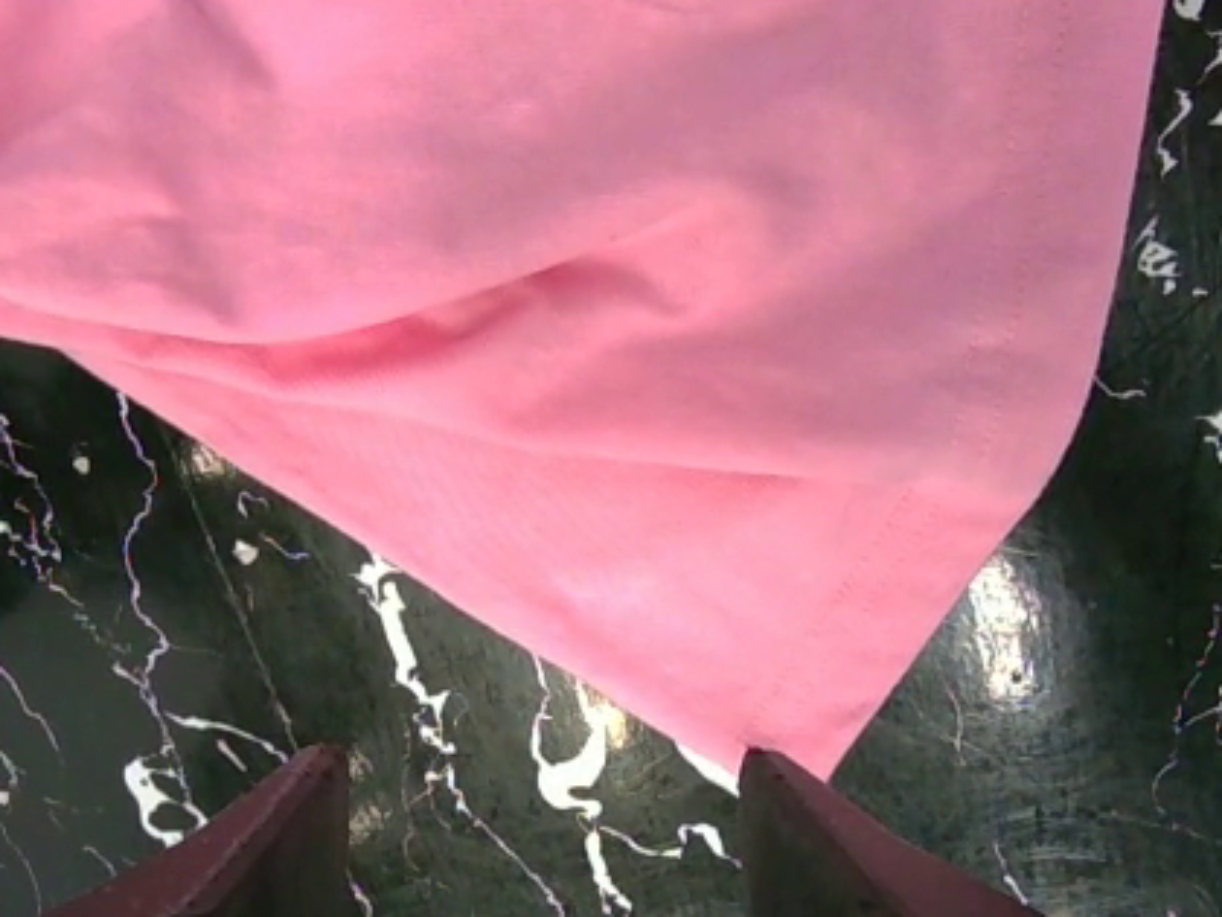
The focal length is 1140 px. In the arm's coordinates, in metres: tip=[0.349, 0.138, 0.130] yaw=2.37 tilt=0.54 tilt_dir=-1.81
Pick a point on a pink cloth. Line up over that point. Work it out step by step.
Pink cloth: at (647, 266)
Spot straight below the gripper: (698, 510)
Error right in the picture: about -0.010 m
Error up in the picture: about 0.052 m
Picture right, in the arm's axes = (cos(yaw), sin(yaw)) = (cos(2.37), sin(2.37)) = (-0.717, 0.697)
Picture up, in the arm's axes = (-sin(yaw), cos(yaw)) = (-0.697, -0.717)
Move = error right * picture right + error up * picture up = -0.010 * (-0.717, 0.697) + 0.052 * (-0.697, -0.717) = (-0.029, -0.044) m
New position = tip + move = (0.349, 0.138) + (-0.029, -0.044) = (0.320, 0.094) m
Distance to move = sqrt((-0.029)^2 + (-0.044)^2) = 0.053 m
Lined up to begin with (within 0.02 m)? 0.053 >= 0.02, so no
